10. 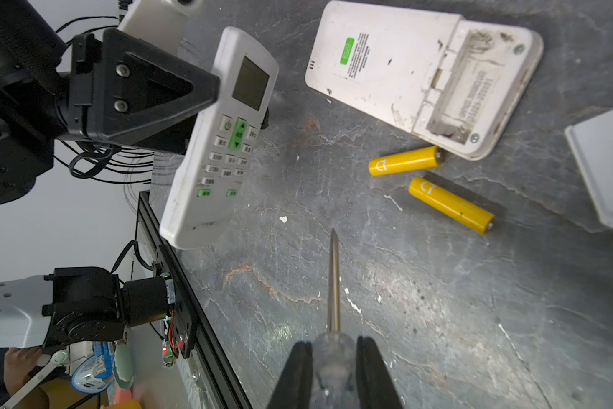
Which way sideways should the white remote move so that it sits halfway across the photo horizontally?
right

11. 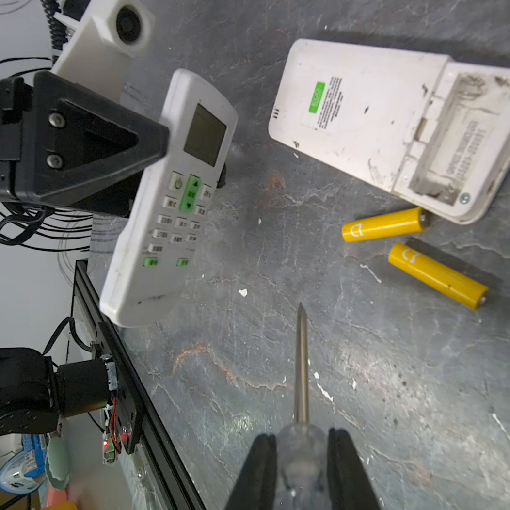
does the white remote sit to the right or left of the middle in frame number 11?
left

